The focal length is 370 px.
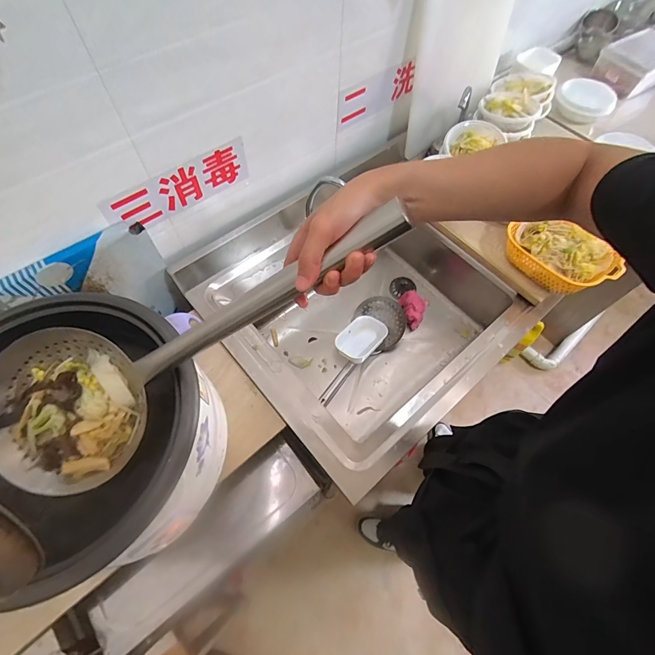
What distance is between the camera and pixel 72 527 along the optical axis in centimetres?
47.1

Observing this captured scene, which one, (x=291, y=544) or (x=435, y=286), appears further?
(x=291, y=544)

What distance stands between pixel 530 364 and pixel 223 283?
1.300m

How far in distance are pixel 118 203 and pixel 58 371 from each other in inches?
11.98

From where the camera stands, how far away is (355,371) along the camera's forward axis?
0.930 m

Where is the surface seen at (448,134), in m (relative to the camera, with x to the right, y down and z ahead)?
(0.296, -0.470, 0.902)

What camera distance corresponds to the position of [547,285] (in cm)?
77.9

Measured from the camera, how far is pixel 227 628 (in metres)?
1.121

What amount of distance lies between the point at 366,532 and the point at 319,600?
26.4 cm

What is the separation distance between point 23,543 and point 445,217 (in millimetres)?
426

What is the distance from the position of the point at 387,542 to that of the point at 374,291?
2.649 ft

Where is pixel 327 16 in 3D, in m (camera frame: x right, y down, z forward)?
(-0.001, -0.620, 0.737)

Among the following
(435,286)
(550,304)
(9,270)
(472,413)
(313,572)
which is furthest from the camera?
(472,413)

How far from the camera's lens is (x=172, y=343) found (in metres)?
0.446

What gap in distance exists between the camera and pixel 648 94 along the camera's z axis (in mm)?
1037

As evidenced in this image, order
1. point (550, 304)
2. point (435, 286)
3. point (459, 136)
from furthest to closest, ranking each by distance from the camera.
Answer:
point (435, 286), point (459, 136), point (550, 304)

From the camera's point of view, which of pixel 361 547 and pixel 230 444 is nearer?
pixel 230 444

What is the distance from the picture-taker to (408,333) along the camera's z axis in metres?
0.988

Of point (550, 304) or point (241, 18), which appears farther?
point (241, 18)

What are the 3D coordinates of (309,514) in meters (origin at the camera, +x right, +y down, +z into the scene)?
(-0.062, 0.651, 1.290)

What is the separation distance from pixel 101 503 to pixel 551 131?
130.2 centimetres

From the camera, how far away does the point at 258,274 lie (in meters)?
0.860

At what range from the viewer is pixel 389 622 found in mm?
1173
